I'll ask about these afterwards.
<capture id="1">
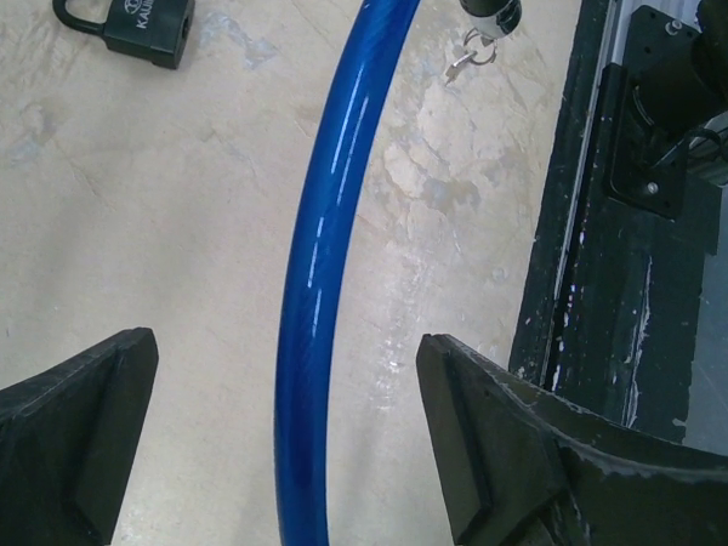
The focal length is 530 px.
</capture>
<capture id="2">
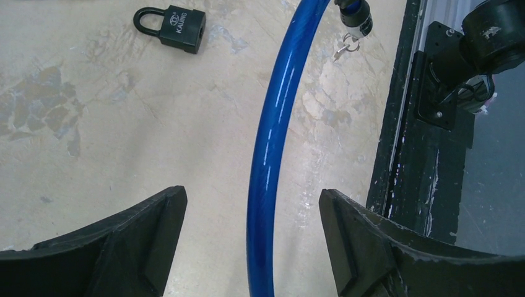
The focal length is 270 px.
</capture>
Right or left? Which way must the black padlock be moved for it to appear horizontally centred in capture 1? Right.
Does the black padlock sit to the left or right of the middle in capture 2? Left.
